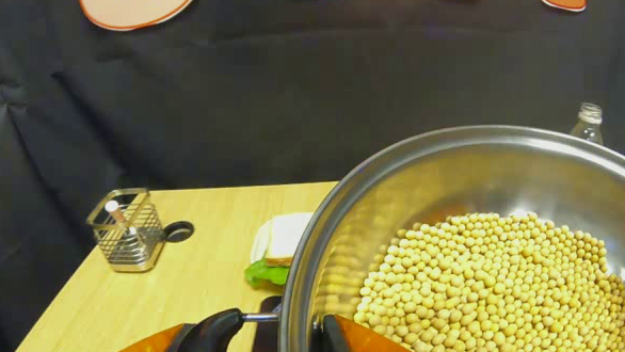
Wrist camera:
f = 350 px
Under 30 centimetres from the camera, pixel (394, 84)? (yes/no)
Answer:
no
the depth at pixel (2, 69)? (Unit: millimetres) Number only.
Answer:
465
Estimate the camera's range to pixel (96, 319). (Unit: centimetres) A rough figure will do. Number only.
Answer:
33
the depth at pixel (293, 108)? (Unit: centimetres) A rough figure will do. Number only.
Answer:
61
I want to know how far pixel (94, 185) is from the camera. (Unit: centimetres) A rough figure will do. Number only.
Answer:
65
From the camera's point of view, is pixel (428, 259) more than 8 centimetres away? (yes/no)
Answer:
yes
